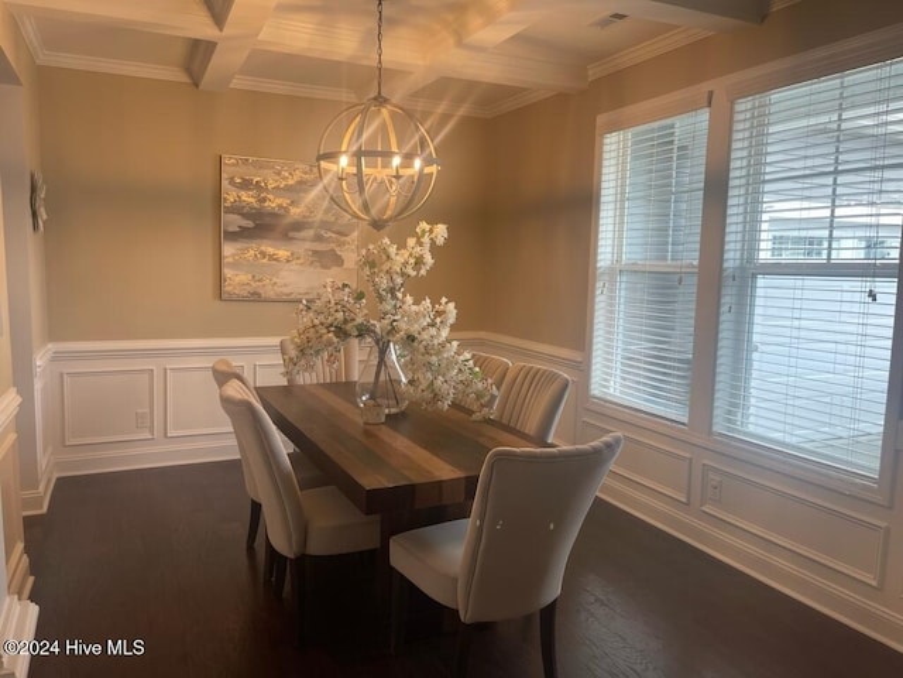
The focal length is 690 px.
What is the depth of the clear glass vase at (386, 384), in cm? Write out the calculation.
Edge pixels: (389, 342), (389, 415)
Physical size ≈ 30.6 cm
Size in pixels = 415 − 342 = 73 px
Distance = focal length × physical size ÷ size in pixels = 690 × 30.6 ÷ 73 = 289.2 cm
